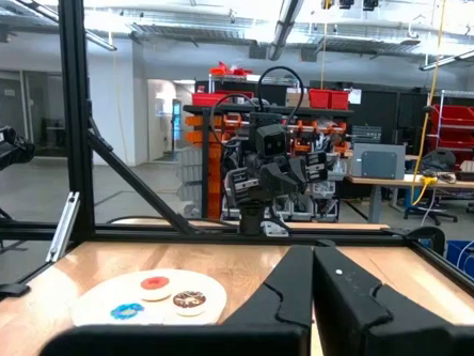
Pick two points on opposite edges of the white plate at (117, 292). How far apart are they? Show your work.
True size ≈ 19.7 cm
Edge pixels: (80, 298), (226, 296)
Size in pixels = √((226 - 80)² + (298 - 296)²) = 146 px
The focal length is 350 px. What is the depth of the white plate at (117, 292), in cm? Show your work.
Depth = focal length · true size / size in pixels = 350 · 19.7 / 146 = 47.2 cm
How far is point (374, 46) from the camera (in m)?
4.734
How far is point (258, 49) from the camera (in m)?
4.995
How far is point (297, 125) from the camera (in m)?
2.251
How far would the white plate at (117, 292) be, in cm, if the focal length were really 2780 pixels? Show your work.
Depth = focal length · true size / size in pixels = 2780 · 19.7 / 146 = 375.1 cm
